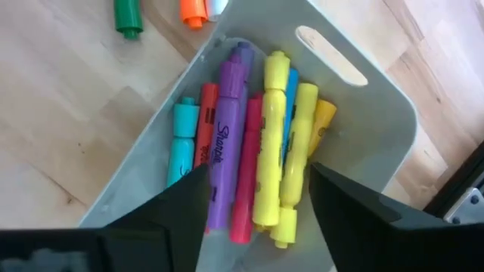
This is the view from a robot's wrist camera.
If the arm reached for the image centre instead of the grey tub at x=378, y=128, which way would it need to shift to reach the grey tub at x=378, y=128, left or right?

right

Is the grey tub at x=378, y=128 farther from the left or right edge of the photo?

left

